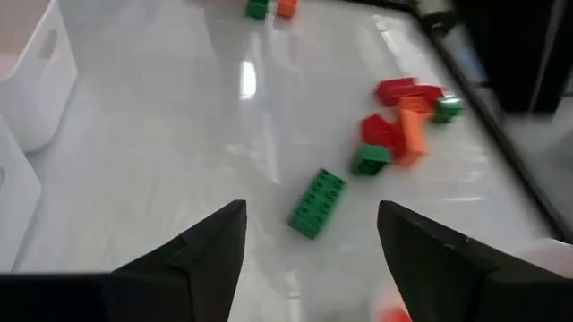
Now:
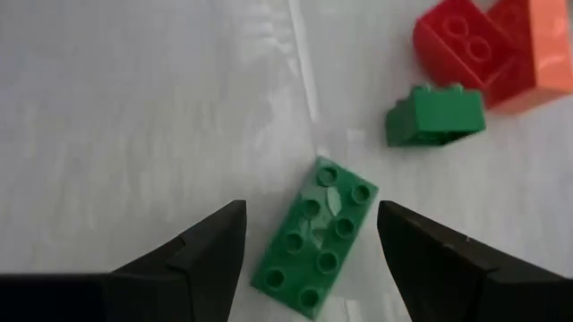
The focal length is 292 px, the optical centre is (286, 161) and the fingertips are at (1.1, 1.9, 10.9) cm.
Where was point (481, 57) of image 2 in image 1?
[388, 138]
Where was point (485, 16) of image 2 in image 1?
[388, 123]
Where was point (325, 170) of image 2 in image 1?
[324, 173]
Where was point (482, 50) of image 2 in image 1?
[388, 136]
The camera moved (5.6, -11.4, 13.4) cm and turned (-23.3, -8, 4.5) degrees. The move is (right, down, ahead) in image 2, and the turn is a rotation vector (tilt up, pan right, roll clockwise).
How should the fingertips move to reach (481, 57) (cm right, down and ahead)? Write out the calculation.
Same point in image 1: (388, 138)
Lens distortion: small
Corrected for the turn = (388, 138) rotated by (23.3, 8, -4.5) degrees = (447, -12)
Parallax in y = -12 − 57 = -69 px
Pixels from centre = -12 − 161 = -173 px
Depth = (focal length × move down − pixels from centre × move ahead) / parallax = (292 × (-11.4) − (-173) × 13.4) / (-69) = (-3328.8 − (-2318.2)) / (-69) = -1010.6 / (-69) = 14.6 cm
Right of the camera ≈ 9.9 cm
Down from the camera ≈ -5.3 cm
From the fingertips = (right, down, depth) − fingertips = (9.9, -5.3, 14.6) − (1.1, 1.9, 10.9) = (8.8, -7.2, 3.7) cm
Between the fingers? no
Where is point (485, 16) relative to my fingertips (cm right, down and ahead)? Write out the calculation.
Same point in image 1: (388, 123)
Lens distortion: small
Corrected for the turn = (388, 123) rotated by (23.3, 8, -4.5) degrees = (449, -33)
Parallax in y = -33 − 16 = -49 px
Pixels from centre = -33 − 161 = -194 px
Depth = (focal length × move down − pixels from centre × move ahead) / parallax = (292 × (-11.4) − (-194) × 13.4) / (-49) = (-3328.8 − (-2599.6)) / (-49) = -729.2 / (-49) = 14.9 cm
Right of the camera ≈ 10.3 cm
Down from the camera ≈ -7.5 cm
From the fingertips = (right, down, depth) − fingertips = (10.3, -7.5, 14.9) − (1.1, 1.9, 10.9) = (9.2, -9.4, 4.0) cm
Between the fingers? no
